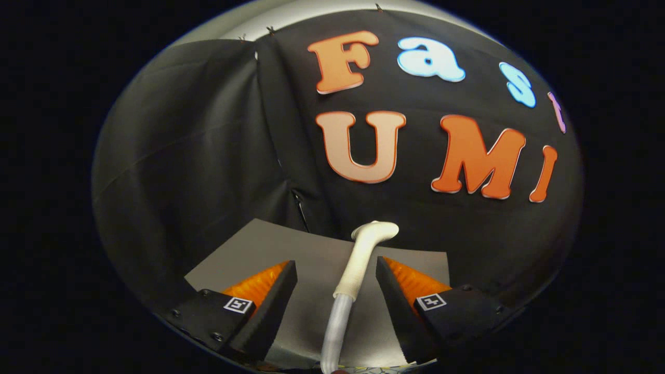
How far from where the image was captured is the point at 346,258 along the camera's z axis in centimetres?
33.2

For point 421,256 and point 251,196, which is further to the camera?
point 251,196

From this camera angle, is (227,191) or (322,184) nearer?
(227,191)

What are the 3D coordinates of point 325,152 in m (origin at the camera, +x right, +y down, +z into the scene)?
(-0.050, -0.223, 0.778)

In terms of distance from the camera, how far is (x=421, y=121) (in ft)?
1.696

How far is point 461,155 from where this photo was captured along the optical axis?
1.569ft

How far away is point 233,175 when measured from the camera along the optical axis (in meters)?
0.632

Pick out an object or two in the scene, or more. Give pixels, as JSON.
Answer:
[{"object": "white garment steamer", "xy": [364, 254]}, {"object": "pale ribbed hose", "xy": [334, 333]}]

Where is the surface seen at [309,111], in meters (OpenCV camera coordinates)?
(-0.125, -0.441, 0.703)

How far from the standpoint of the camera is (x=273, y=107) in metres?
0.716

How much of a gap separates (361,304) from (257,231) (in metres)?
0.344

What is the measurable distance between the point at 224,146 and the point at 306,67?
56.2 cm

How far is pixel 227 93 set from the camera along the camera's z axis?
0.496m

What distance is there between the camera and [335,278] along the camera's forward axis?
286 mm

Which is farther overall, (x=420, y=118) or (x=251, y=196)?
(x=251, y=196)

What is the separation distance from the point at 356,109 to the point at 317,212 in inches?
25.67

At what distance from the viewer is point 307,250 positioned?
0.360 metres

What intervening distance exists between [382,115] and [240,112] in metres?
0.607
